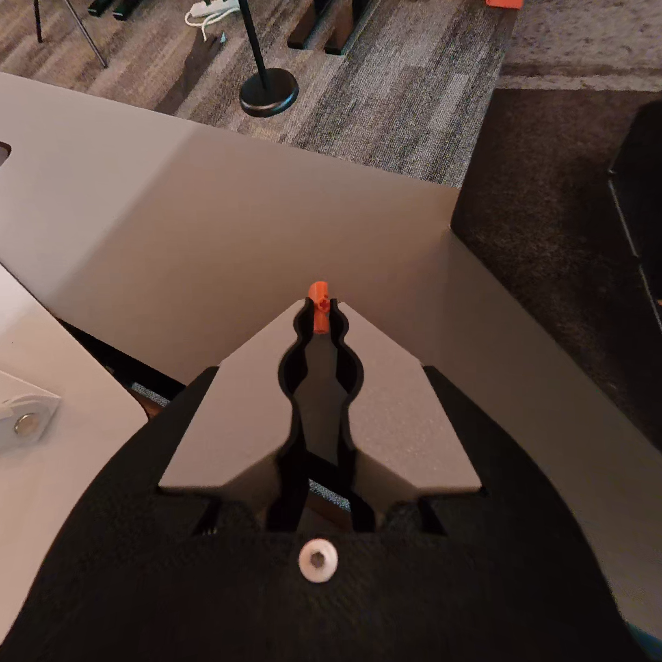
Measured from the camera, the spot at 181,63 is 1475 mm away.
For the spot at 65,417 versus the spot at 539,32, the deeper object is the spot at 65,417.
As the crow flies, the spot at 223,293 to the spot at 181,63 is 1866 mm.
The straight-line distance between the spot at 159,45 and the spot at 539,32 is 2120 mm.
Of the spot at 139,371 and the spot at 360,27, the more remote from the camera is the spot at 360,27.
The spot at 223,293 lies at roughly 181 mm from the camera.
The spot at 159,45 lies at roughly 1542 mm from the camera.
